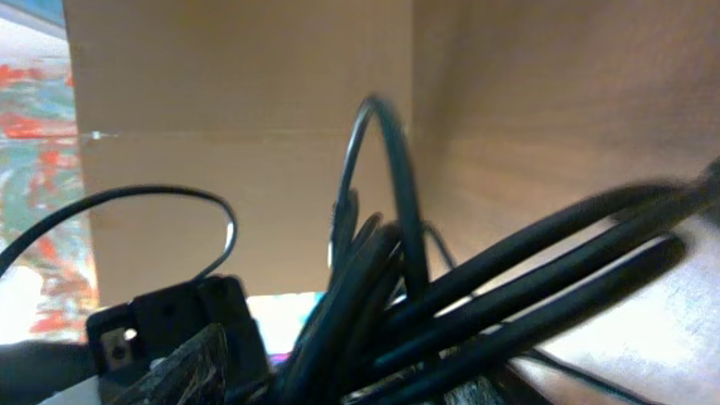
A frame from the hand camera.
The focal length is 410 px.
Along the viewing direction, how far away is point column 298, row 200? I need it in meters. Estimated at 1.015 meters.
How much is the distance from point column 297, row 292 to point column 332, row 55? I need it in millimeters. Around 599 millimeters.
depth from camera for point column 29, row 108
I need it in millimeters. Roughly 2258 millimeters from the viewpoint.
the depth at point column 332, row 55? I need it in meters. Somewhere near 0.964 meters.
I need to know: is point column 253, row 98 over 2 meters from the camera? no
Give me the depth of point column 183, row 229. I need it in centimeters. Its depth is about 98.6 centimeters.
